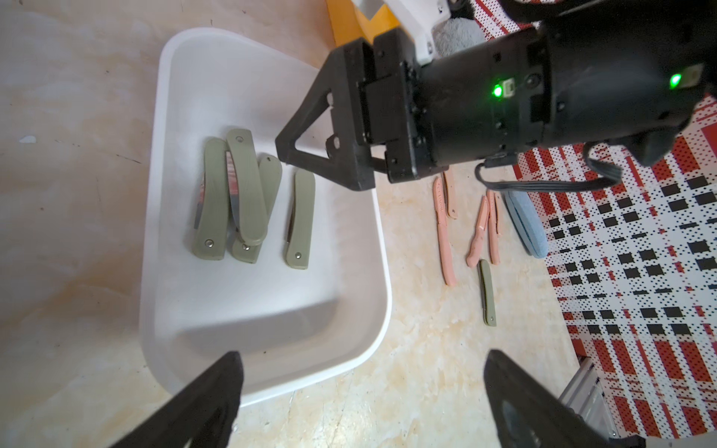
Operator: Is the white oblong plastic box at [304, 322] left or right of the gripper, and by how much in millimetres?
Robot: My estimate is 51 mm to the left.
